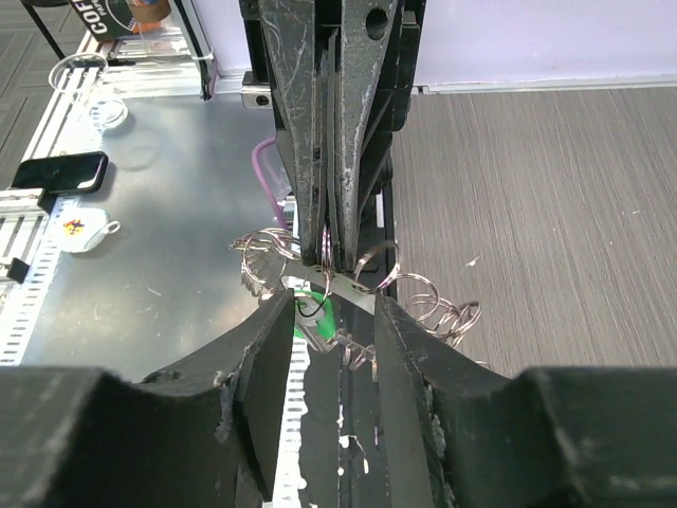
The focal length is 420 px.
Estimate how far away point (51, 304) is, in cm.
54.2
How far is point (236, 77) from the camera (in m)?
0.723
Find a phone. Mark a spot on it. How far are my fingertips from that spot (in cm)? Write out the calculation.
Where the fingertips would meet: pixel (332, 303), depth ≈ 14.9 cm
Phone: pixel (76, 174), depth ≈ 62.8 cm
Ahead = object depth − fingertip depth = 62.8 − 14.9 = 47.9 cm
Right of the fingertips ≈ -40.0 cm
Down from the fingertips ≈ -13.9 cm
Distance = √(ahead² + right² + down²) = √(47.9² + (-40.0)² + (-13.9)²) = 63.9 cm
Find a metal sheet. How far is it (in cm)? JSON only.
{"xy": [132, 304], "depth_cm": 53.6}
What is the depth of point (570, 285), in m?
0.520
